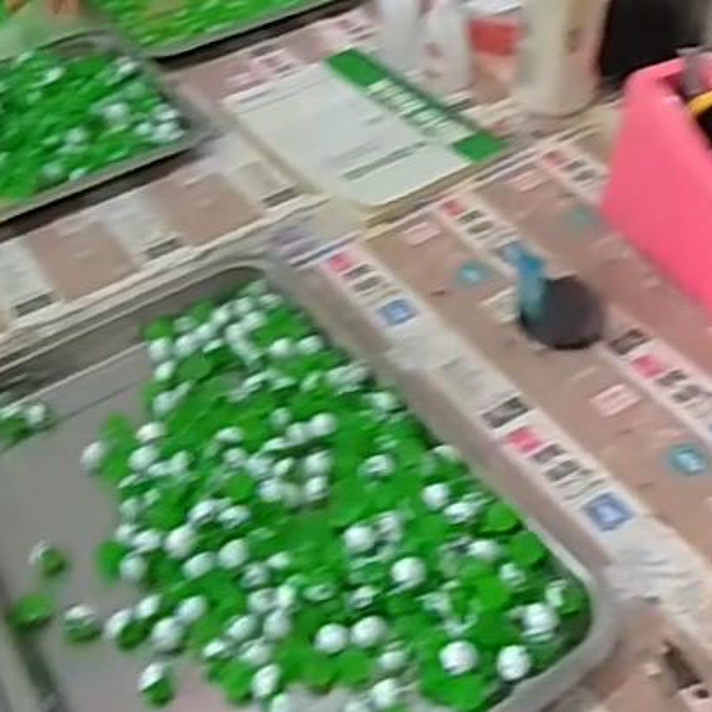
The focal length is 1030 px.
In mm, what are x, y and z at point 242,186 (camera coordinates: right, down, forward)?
(-86, -129, 777)

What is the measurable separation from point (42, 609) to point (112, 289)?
24.8cm

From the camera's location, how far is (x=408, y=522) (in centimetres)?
52.7

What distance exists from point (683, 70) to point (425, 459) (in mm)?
308

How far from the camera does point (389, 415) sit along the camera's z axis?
58.6cm

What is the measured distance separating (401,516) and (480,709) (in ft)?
0.333

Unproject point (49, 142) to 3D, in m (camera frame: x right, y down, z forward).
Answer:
(-0.239, -0.167, 0.799)

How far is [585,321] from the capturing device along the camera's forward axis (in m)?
0.643

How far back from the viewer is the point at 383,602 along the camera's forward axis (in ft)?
1.666

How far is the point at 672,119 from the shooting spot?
644 mm

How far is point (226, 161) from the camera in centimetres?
79.6

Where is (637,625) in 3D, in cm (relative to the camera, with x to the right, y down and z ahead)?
(13.6, 13.0, 50.6)

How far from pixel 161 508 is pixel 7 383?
160 millimetres

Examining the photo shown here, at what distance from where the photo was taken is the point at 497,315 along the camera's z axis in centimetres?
66.7

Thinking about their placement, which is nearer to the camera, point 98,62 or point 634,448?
point 634,448

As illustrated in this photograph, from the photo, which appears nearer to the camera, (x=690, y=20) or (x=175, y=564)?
(x=175, y=564)

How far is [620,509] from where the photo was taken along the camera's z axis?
0.555 metres

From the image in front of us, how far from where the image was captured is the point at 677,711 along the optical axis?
0.474 m

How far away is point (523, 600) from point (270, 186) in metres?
0.398

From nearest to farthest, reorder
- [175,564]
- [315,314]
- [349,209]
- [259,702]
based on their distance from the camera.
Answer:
[259,702], [175,564], [315,314], [349,209]

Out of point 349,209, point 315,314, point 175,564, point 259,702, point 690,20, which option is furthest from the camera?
point 690,20

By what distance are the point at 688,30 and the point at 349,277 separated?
394 millimetres

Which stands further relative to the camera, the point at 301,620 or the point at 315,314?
the point at 315,314
